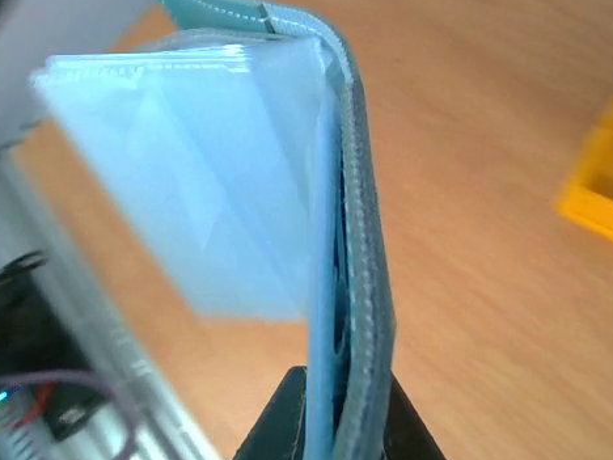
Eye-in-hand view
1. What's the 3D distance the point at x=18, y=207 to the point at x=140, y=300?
roughly 21.9 centimeters
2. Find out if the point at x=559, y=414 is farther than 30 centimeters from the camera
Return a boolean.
true
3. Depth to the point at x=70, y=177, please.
roughly 60.1 centimeters
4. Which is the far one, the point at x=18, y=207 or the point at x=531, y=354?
the point at x=18, y=207
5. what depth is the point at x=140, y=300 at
roughly 52.2 centimeters
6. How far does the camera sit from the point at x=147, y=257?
roughly 53.4 centimeters
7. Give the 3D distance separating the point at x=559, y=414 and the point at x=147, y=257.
roughly 39.8 centimeters
